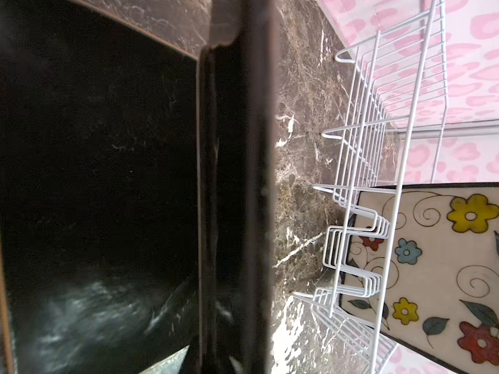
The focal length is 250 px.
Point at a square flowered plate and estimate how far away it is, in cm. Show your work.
Location: (467, 231)
Edges: (445, 366), (476, 183)
Apparent size = √((476 − 445)² + (366 − 183)²) = 186 px
Physical size ≈ 21.4 cm
Depth = focal length × physical size ÷ apparent size = 250 × 21.4 ÷ 186 = 28.8 cm
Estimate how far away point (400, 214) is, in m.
0.383
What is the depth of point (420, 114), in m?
0.699
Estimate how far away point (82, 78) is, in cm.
13.2
